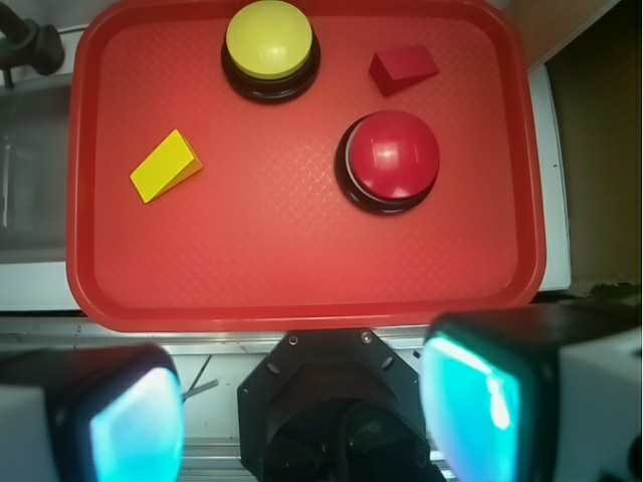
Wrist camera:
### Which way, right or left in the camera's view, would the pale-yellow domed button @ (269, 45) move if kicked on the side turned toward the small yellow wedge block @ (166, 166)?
right

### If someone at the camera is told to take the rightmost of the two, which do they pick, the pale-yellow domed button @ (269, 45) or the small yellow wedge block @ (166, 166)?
the pale-yellow domed button

